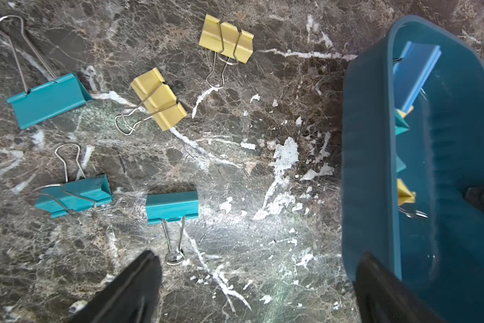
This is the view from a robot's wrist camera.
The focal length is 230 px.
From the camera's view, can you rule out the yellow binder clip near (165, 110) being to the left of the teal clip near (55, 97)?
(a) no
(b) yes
b

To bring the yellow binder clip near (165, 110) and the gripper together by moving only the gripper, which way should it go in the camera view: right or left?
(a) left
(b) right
a

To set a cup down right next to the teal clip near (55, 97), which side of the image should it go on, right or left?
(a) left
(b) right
a

